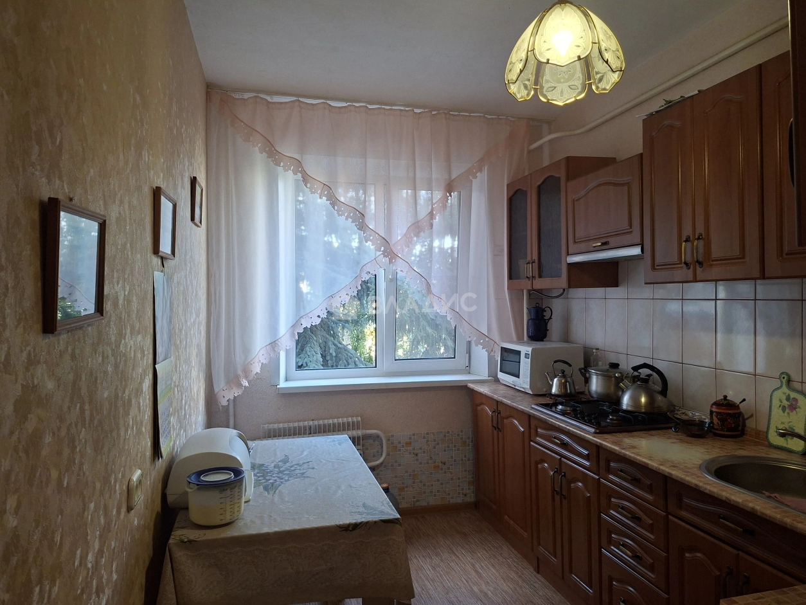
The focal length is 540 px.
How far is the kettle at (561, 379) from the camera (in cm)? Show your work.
Edge pixels: (560, 359), (560, 396)
True span ≈ 22.1 cm
Span in the image = 396 - 359 = 37 px
Depth = focal length × true span / span in the image = 540 × 22.1 / 37 = 322.5 cm
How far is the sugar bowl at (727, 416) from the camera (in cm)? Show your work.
Edge pixels: (725, 394), (725, 437)
True span ≈ 18.0 cm
Span in the image = 437 - 394 = 43 px
Depth = focal length × true span / span in the image = 540 × 18.0 / 43 = 226.0 cm
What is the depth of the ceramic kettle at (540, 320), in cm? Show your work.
Edge pixels: (538, 303), (538, 341)
True span ≈ 25.9 cm
Span in the image = 341 - 303 = 38 px
Depth = focal length × true span / span in the image = 540 × 25.9 / 38 = 368.1 cm
